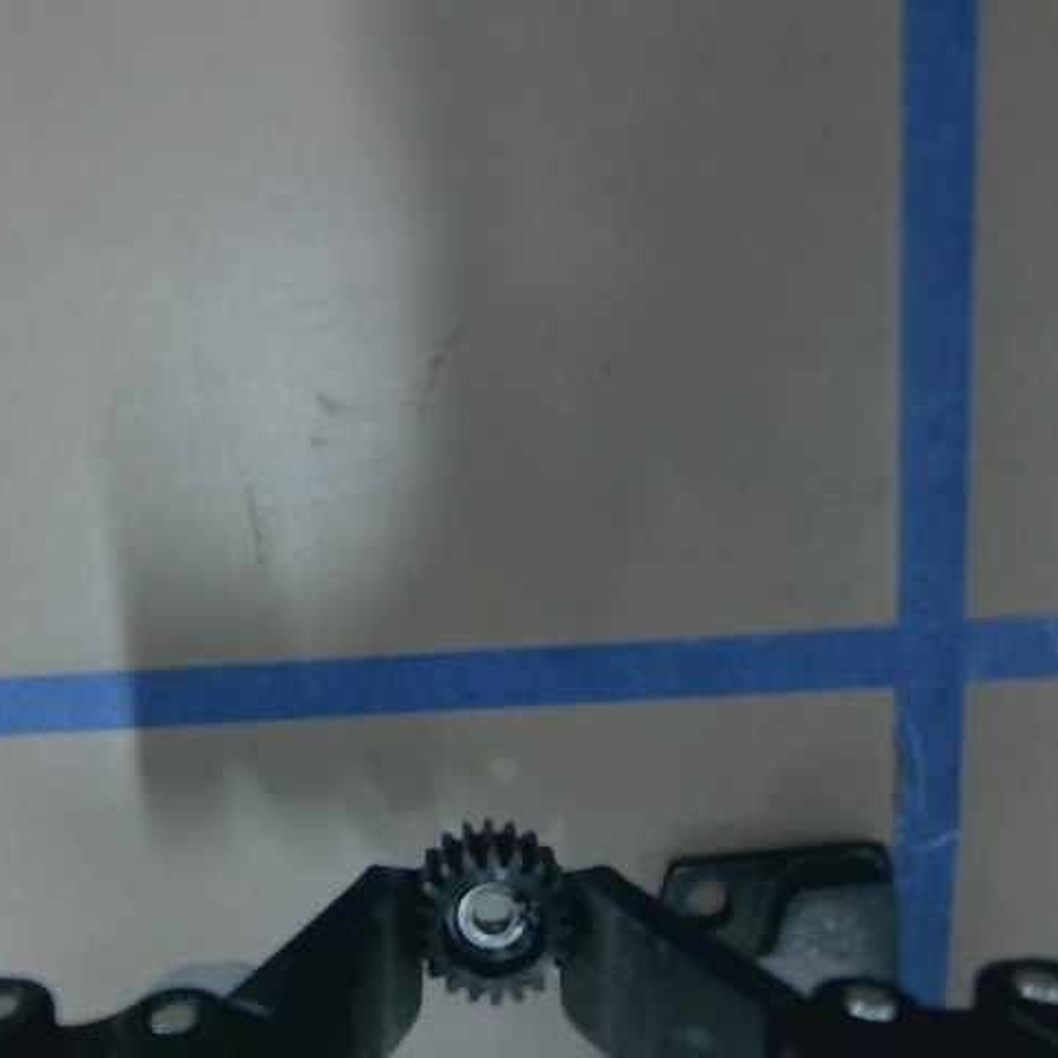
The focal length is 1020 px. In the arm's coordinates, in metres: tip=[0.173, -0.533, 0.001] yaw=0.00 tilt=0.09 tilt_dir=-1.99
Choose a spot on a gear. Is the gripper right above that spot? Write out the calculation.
Gear: pixel (494, 891)
Spot straight below the gripper: (482, 871)
Gap right in the picture ≈ 0.001 m
Gap up in the picture ≈ 0.013 m
Picture right, in the arm's axes = (cos(yaw), sin(yaw)) = (cos(0.00), sin(0.00)) = (1.000, 0.000)
Picture up, in the arm's axes = (-sin(yaw), cos(yaw)) = (0.000, 1.000)
Move = gap right × picture right + gap up × picture up = 0.001 × (1.000, 0.000) + 0.013 × (0.000, 1.000) = (0.001, 0.013) m
Goal = tip + move = (0.173, -0.533) + (0.001, 0.013) = (0.174, -0.520) m
Distance to move = √(0.001² + 0.013²) = 0.013 m
Lined up (within 0.02 m)? 0.013 < 0.02, so yes
